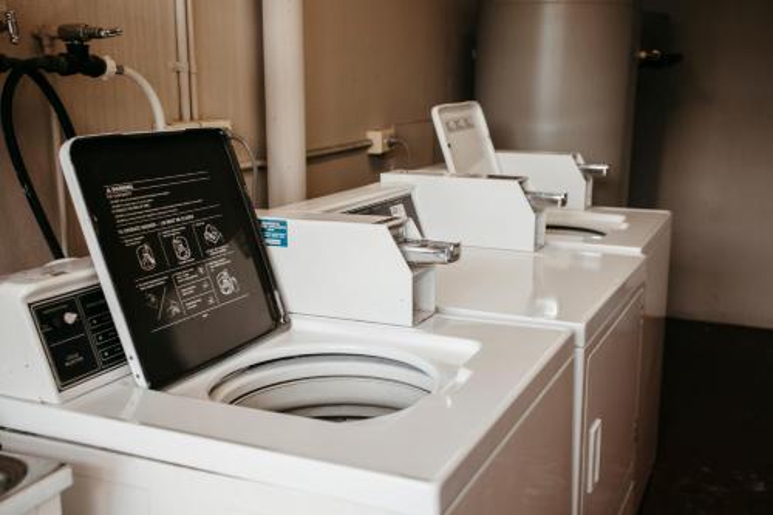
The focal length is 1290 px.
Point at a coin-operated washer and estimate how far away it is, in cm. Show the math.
Pixel: (571, 232)
Edges: (469, 102), (654, 458)
Apparent size = √((654 - 469)² + (458 - 102)²) = 401 px
Real size ≈ 104.8 cm
Depth = focal length · real size / apparent size = 1290 · 104.8 / 401 = 337.1 cm
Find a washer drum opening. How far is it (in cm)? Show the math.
Pixel: (326, 387)
Edges: (211, 390), (435, 385)
Apparent size = √((435 - 211)² + (390 - 385)²) = 224 px
Real size ≈ 40.6 cm
Depth = focal length · real size / apparent size = 1290 · 40.6 / 224 = 233.8 cm
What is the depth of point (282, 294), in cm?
240.3
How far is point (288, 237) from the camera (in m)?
2.380
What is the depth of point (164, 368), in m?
2.088
